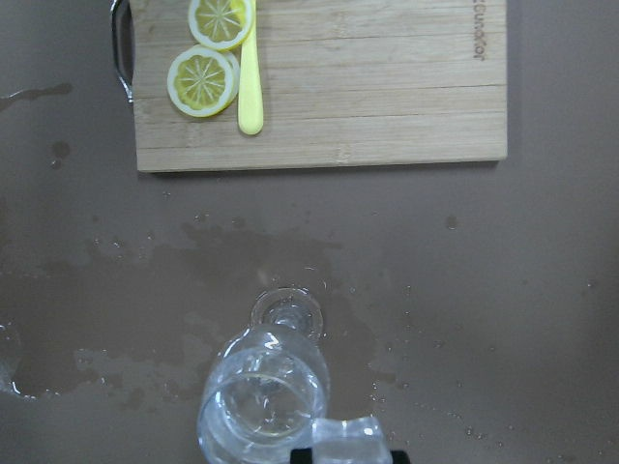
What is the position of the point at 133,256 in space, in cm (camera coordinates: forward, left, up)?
(42.6, 16.8, -2.5)

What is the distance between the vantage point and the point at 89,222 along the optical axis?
42.5 cm

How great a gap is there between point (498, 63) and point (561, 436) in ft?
1.146

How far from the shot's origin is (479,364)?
0.420 m

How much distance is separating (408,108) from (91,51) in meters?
0.296

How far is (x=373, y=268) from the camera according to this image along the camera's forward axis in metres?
0.417

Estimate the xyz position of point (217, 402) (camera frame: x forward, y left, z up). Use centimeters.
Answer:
(24.3, 5.1, -9.3)

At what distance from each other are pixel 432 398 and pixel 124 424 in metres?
0.300

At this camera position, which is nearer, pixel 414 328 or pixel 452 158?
pixel 452 158

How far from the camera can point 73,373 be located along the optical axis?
0.436 m

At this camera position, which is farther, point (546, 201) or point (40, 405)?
point (40, 405)

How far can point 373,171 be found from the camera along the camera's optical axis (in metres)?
0.412

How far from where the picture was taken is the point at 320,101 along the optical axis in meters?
0.394

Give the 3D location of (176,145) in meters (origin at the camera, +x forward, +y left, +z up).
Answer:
(0.401, 0.120, 0.076)

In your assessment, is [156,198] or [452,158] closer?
[452,158]

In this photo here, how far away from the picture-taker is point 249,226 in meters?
0.420

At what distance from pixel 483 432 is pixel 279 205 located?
290 millimetres

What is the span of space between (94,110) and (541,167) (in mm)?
415

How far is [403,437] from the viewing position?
1.402 ft

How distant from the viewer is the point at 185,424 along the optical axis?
43.5cm

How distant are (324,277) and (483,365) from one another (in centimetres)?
17.0
